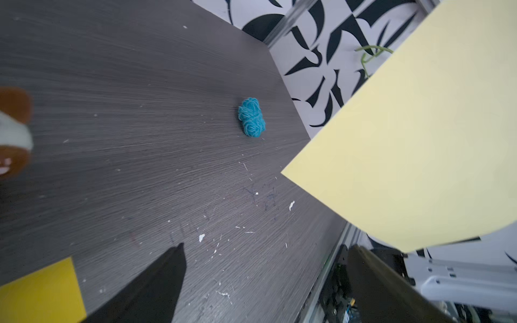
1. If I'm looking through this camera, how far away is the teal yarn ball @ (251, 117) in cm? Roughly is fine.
41 centimetres.
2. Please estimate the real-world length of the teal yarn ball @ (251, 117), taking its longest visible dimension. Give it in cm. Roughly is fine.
9 centimetres.
